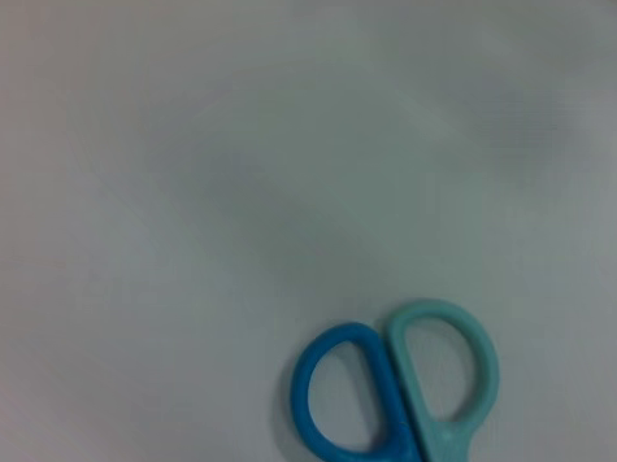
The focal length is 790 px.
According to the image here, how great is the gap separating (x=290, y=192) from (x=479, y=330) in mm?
59

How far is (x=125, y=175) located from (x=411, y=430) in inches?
3.66

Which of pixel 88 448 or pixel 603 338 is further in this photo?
pixel 603 338

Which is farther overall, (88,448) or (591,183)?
(591,183)

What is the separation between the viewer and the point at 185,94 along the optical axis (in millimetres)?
199

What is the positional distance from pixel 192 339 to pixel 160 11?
0.272ft

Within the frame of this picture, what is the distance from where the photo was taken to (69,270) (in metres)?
0.19

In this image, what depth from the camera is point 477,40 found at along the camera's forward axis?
0.21 metres

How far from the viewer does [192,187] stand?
196 millimetres

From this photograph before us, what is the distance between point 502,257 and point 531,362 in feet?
0.09

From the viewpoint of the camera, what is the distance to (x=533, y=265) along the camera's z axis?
0.21 meters

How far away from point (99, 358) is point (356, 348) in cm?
6.2

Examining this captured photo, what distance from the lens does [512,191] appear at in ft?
0.68

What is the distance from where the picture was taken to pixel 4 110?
0.628 feet

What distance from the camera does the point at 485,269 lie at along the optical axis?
0.20 meters

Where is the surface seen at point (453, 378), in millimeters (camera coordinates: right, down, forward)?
(37, 37, 199)

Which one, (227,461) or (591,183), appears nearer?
(227,461)

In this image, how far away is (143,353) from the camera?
7.42 inches

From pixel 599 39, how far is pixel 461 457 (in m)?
0.12

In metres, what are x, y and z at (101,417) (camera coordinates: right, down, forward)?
(-0.048, 0.044, 0.185)

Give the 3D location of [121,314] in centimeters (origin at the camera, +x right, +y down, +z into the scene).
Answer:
(-4.5, 2.0, 18.9)
